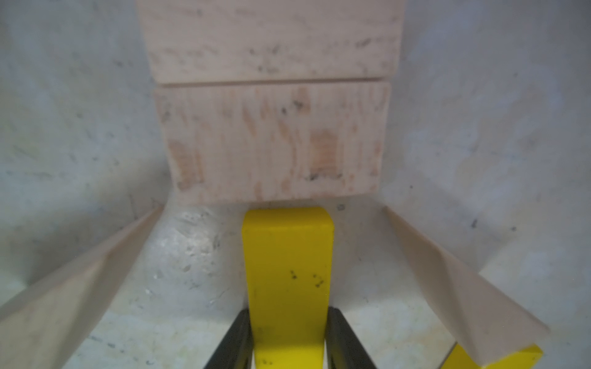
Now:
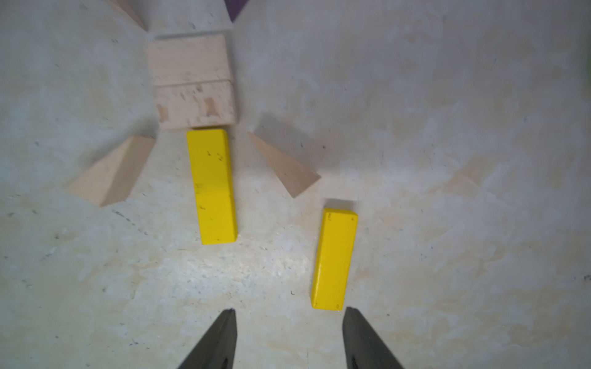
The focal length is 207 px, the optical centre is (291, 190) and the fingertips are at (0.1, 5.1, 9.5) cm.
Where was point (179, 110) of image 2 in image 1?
[235, 160]
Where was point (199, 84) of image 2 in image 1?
[303, 88]
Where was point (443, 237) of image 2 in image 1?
out of view
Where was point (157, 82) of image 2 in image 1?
[171, 73]
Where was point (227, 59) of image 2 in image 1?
[401, 15]
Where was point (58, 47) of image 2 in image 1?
out of view
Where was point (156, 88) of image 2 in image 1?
[168, 92]
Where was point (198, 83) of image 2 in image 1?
[299, 85]
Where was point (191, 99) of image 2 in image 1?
[273, 130]
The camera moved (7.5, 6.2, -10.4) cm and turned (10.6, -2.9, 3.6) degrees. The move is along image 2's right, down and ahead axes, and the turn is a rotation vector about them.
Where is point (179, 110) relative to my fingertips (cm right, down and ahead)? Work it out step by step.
Same point in image 1: (235, 160)
Lens distortion: small
Without the rotation = (235, 160) rotated by (-10.6, 2.9, -3.6) degrees = (246, 202)
Parallax in y = 202 - 110 = 92 px
Pixels from centre = 202 - 190 = 12 px
Depth = (focal length * move down - pixels from centre * move ahead) / parallax = (207 * 6.2 - 12 * (-10.4)) / 92 = (1283.4 - (-124.8)) / 92 = 1408.2 / 92 = 15.3 cm
Right of the camera ≈ -8.4 cm
Down from the camera ≈ -5.5 cm
From the fingertips = (right, down, depth) - fingertips = (-8.4, -5.5, 15.3) - (0.1, 5.1, 9.5) = (-8.5, -10.6, 5.8) cm
Between the fingers? no
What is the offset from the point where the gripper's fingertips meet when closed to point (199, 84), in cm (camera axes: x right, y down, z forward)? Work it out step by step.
Same point in image 1: (303, 88)
Lens distortion: small
Without the rotation = (303, 88) rotated by (-10.6, 2.9, -3.6) degrees = (308, 131)
Parallax in x = 308 - 199 = 109 px
Pixels from centre = 308 - 291 = 17 px
Depth = (focal length * move right - pixels from centre * move ahead) / parallax = (207 * 7.5 - 17 * (-10.4)) / 109 = (1552.5 - (-176.8)) / 109 = 1729.3 / 109 = 15.9 cm
Right of the camera ≈ -7.1 cm
Down from the camera ≈ -7.6 cm
From the fingertips = (right, down, depth) - fingertips = (-7.1, -7.6, 15.9) - (0.1, 5.1, 9.5) = (-7.2, -12.7, 6.4) cm
Between the fingers? no
